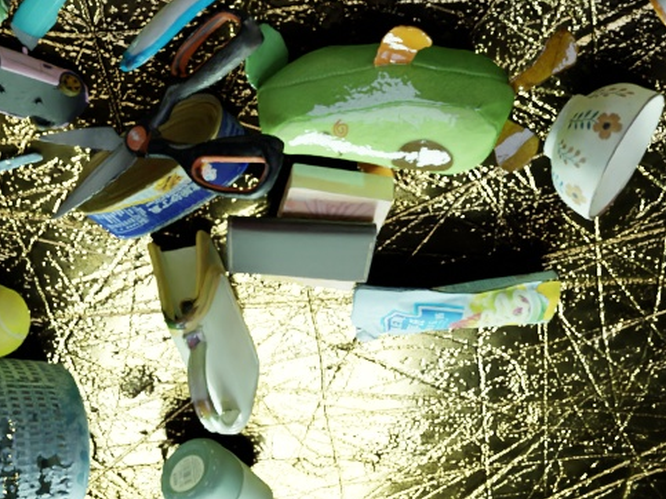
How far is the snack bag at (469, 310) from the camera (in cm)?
117.2
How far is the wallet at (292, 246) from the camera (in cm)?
105.2
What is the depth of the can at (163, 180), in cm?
99.9
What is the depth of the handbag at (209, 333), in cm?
108.8
